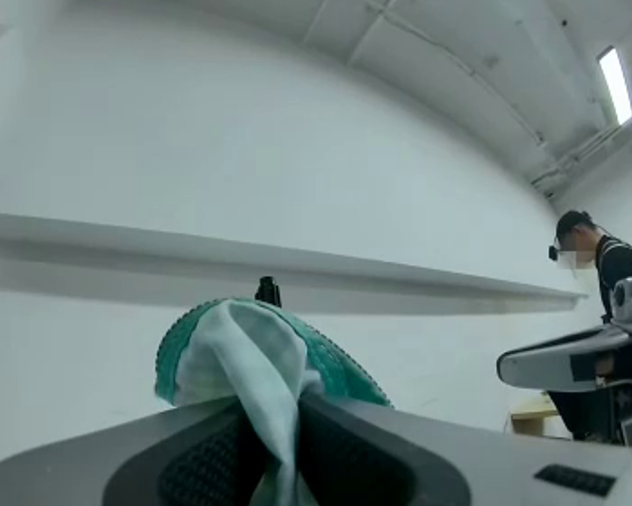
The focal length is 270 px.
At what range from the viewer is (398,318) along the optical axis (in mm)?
1162

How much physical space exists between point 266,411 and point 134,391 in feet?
2.42

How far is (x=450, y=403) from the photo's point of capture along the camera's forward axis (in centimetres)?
110.4

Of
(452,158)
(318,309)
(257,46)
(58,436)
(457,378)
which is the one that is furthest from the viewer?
(452,158)

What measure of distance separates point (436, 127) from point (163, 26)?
7.027 feet

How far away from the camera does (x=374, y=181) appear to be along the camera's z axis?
4.115 feet

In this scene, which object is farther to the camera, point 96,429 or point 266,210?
point 266,210

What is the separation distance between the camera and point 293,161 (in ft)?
3.41

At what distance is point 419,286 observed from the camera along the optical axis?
1.34 metres

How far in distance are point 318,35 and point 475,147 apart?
1905mm

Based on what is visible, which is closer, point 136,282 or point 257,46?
point 136,282

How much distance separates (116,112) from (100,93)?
0.14m

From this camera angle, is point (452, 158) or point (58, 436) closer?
point (58, 436)

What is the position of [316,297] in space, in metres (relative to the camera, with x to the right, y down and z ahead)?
(0.005, 0.165, 1.004)

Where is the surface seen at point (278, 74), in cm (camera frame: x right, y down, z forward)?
(-18.4, -98.0, 133.2)

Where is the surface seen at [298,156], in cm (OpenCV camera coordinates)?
(-6.5, -39.4, 107.0)

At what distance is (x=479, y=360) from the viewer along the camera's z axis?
4.405 feet

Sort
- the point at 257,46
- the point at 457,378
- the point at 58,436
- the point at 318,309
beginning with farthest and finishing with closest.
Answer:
the point at 257,46, the point at 457,378, the point at 318,309, the point at 58,436

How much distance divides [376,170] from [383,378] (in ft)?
3.09

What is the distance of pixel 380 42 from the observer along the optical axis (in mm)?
1783

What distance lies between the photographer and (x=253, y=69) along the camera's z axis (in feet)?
4.10

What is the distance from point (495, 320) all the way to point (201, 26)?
8.474 ft

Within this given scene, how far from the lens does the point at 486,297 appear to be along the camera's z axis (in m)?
1.66
